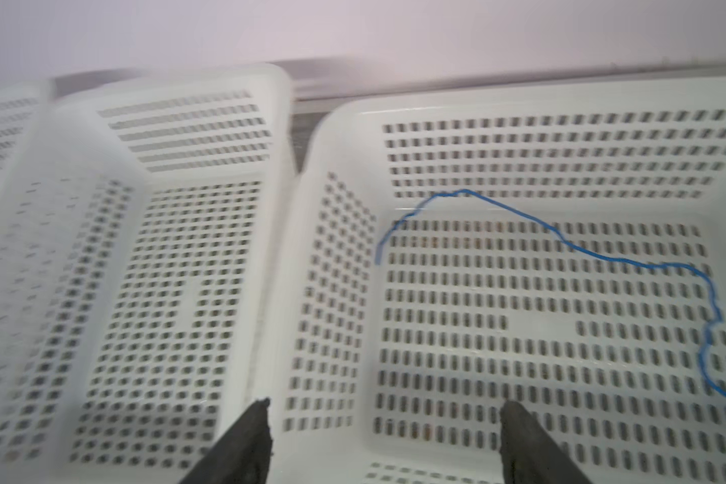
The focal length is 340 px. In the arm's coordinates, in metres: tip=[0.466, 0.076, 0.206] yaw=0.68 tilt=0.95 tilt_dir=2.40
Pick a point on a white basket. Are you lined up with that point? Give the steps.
White basket: at (710, 173)
Going straight down, the gripper lands at: (427, 412)
Gap right in the image ≈ 0.221 m
Gap up in the image ≈ 0.146 m
Image right, in the arm's axes = (cos(yaw), sin(yaw)) = (cos(0.68), sin(0.68)) = (0.778, 0.629)
Image up, in the arm's axes = (-sin(yaw), cos(yaw)) = (-0.629, 0.778)
Move = gap right · image right + gap up · image up = 0.221 · (0.778, 0.629) + 0.146 · (-0.629, 0.778) = (0.080, 0.253) m
Target = tip + move = (0.466, 0.076) + (0.080, 0.253) = (0.546, 0.329) m
Distance to move = √(0.080² + 0.253²) = 0.265 m
Lined up (within 0.02 m)? 0.265 ≥ 0.02, so no
